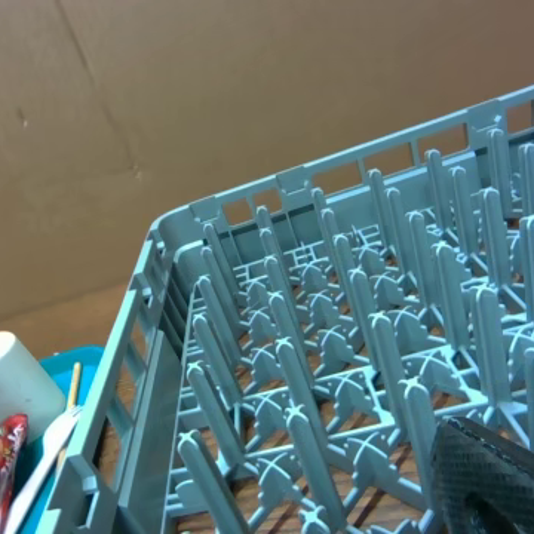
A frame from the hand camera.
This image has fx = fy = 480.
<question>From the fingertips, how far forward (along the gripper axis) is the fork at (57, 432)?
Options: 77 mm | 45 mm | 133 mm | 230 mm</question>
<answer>230 mm</answer>
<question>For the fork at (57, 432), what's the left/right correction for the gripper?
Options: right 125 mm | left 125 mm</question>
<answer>left 125 mm</answer>
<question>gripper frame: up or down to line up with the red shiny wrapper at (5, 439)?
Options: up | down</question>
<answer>down</answer>
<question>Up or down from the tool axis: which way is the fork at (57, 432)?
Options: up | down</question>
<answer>down</answer>
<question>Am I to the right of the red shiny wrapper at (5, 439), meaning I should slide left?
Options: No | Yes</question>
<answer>Yes</answer>
